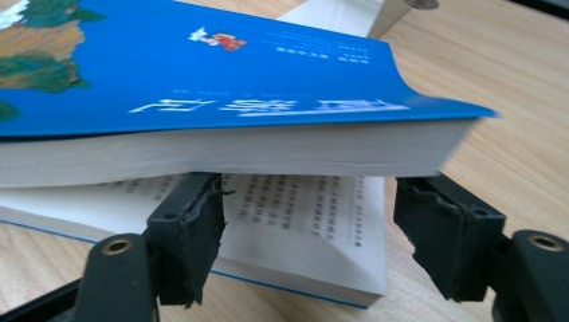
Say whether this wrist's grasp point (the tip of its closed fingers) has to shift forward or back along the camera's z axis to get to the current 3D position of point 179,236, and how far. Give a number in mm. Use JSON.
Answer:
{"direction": "back", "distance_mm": 47}

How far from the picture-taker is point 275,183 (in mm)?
141

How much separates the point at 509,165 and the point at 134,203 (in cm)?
21.9

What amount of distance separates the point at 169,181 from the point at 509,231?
17.8 centimetres

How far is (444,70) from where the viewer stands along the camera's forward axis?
243mm

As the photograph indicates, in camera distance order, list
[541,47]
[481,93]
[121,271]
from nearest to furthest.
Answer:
[121,271] < [481,93] < [541,47]

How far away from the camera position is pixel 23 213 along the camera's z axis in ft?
0.408

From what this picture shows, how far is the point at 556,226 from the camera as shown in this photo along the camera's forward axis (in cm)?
16.5

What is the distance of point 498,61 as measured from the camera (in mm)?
259

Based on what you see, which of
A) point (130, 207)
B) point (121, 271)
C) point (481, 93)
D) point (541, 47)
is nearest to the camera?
point (121, 271)

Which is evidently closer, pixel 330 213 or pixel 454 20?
pixel 330 213

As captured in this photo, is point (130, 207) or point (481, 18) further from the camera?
point (481, 18)

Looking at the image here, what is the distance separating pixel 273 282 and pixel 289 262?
0.048 feet

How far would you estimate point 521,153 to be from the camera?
196mm

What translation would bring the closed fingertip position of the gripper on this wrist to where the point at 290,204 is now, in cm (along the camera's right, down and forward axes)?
(-0.6, 1.4, 2.3)

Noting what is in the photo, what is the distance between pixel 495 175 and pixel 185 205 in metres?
0.192

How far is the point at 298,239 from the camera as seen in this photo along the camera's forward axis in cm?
12.6

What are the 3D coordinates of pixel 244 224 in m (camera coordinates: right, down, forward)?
(-0.017, 0.028, 0.127)

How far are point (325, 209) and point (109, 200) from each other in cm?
9.6

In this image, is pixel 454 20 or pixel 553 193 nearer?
pixel 553 193

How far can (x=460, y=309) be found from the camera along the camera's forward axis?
13.2 cm

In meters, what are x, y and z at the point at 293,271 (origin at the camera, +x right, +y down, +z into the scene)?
(0.004, 0.045, 0.118)

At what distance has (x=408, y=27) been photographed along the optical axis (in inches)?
11.04

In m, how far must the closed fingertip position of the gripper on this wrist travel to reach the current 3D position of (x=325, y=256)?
0.036

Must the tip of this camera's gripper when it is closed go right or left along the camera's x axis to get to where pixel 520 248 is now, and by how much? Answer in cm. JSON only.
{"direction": "right", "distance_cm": 4.0}

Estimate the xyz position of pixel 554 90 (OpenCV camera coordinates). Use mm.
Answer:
(224, -58, 240)

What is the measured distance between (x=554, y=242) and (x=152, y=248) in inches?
3.46
